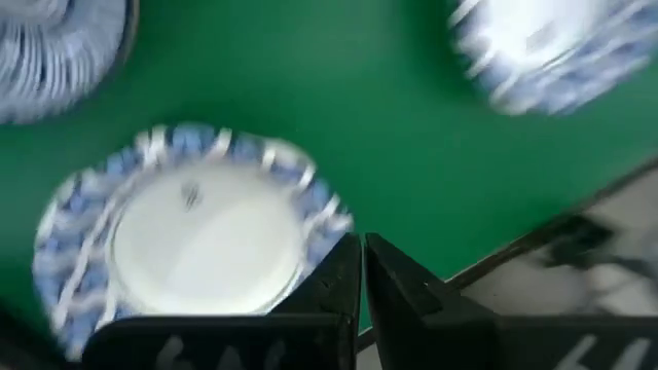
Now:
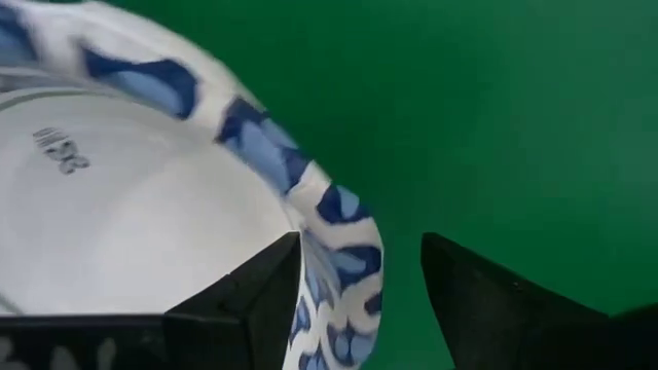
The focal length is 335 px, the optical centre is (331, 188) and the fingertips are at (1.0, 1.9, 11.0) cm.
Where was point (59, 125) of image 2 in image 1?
[195, 178]
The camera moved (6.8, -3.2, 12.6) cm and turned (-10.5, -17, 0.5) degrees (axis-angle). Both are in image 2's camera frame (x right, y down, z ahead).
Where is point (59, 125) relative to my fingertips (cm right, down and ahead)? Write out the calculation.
In image 1: (195, 178)
Lens distortion: small
With the camera's turn undone = (195, 178) rotated by (10.5, 17, -0.5) degrees = (299, 119)
Shift in x = 299 - 59 = 240 px
Pixels from centre = 299 - 331 = -32 px
Depth = (focal length · move right - pixels from centre · move ahead) / shift = (335 · 6.8 - (-32) · 12.6) / 240 = (2278 - (-403.2)) / 240 = 2681.2 / 240 = 11.2 cm
Right of the camera ≈ -9.3 cm
Down from the camera ≈ -2.1 cm
Offset = (right, down, depth) - fingertips = (-9.3, -2.1, 11.2) - (1.0, 1.9, 11.0) = (-10.3, -4.0, 0.2) cm
Is that point where the fingertips would close? no
